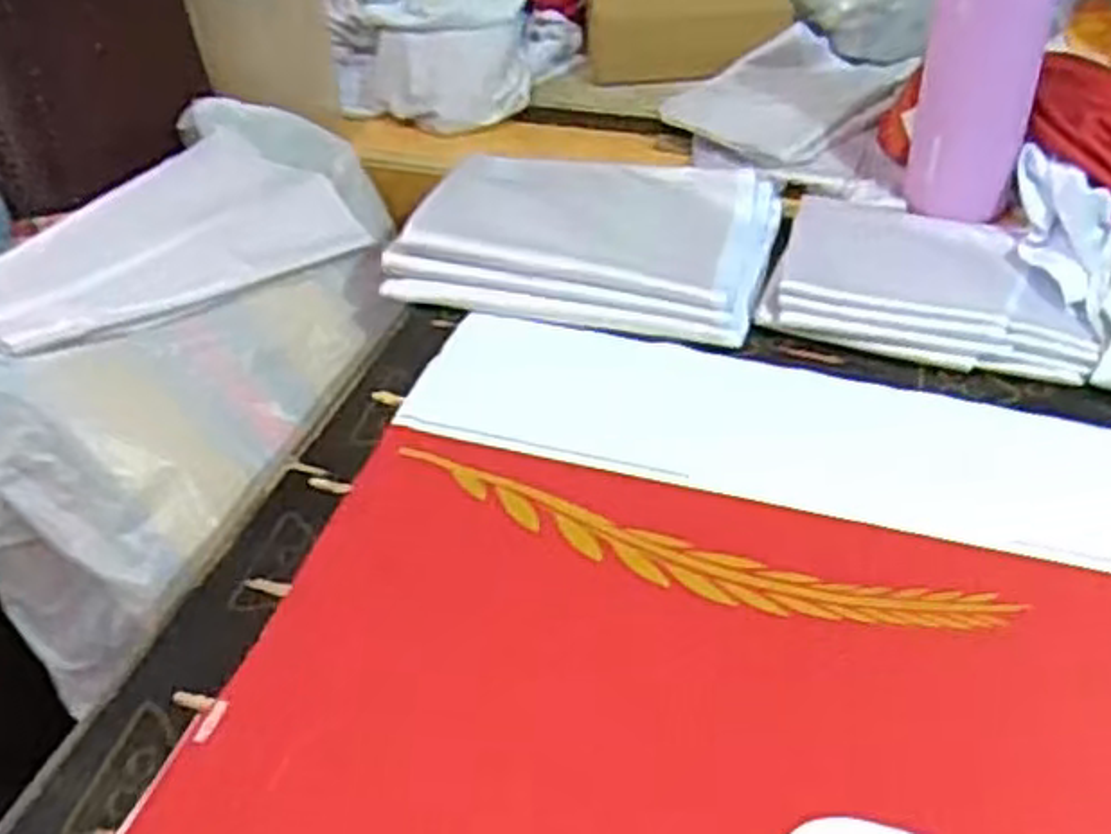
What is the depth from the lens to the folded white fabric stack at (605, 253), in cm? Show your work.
Opposite edges: (408, 217), (767, 268)
Actual size parallel to the image plane ≈ 32.4 cm
Size in the image = √((767 − 408)² + (268 − 217)²) = 363 px
Focal length ≈ 1130 px
Distance = focal length × actual size / size in the image = 1130 × 32.4 / 363 = 100.9 cm
